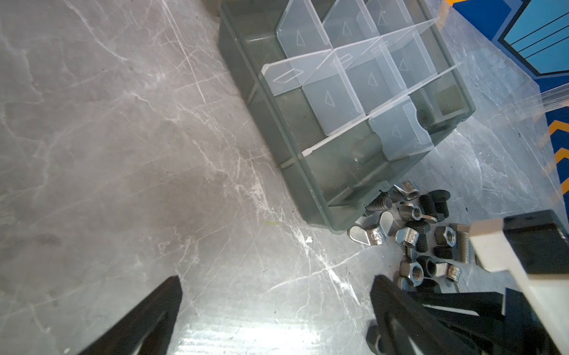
Between pixel (x=175, y=280) and pixel (x=339, y=231), how much farther out is the latter, in cm?
6.5 centimetres.
Which of these is closer to the viewer: pixel (x=391, y=94) or pixel (x=82, y=171)?
Pixel (x=82, y=171).
Estimate the camera's range to pixel (x=381, y=321). I need it in cm.
9.2 centimetres.
what is distance of pixel (x=479, y=101) to the camera
I need it in cm.
40.2 centimetres.
Please give distance of pixel (x=339, y=231) from pixel (x=479, y=101). I need it in cm.
47.2 centimetres.
Estimate the distance from the camera to pixel (x=269, y=227). I need it in cm.
18.5 centimetres.
In the actual world, pixel (x=381, y=321) is how far from pixel (x=269, y=227), in cm?
10.9 centimetres.
